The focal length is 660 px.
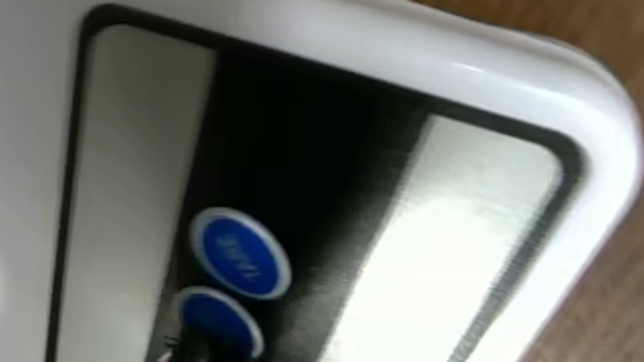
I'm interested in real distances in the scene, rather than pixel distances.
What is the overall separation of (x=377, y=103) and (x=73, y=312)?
0.055 m

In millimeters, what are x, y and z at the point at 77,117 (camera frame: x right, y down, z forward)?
(-29, -8, 75)

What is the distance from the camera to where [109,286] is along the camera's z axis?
3.51 inches

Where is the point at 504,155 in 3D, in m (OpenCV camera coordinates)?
(0.019, -0.003, 0.073)

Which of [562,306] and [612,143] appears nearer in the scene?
[612,143]

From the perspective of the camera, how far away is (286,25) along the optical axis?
2.62 inches

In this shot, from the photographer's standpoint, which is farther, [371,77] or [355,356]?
[355,356]

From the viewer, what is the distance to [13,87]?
74mm

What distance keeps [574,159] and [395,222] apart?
2.0cm

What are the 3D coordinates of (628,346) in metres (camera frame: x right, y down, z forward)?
(0.043, 0.024, 0.102)

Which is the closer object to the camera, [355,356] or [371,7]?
[371,7]

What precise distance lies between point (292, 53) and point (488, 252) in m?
0.033

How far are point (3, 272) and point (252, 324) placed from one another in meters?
0.037

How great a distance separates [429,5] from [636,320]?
0.178 feet

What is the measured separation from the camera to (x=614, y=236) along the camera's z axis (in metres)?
0.094

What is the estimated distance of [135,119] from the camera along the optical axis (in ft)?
0.244

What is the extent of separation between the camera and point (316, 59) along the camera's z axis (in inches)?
2.69

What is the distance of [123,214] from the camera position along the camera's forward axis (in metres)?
0.082

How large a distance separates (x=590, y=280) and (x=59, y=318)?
7.6cm

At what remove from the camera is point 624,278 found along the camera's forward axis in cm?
9.7

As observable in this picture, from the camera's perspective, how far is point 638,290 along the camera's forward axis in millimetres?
97
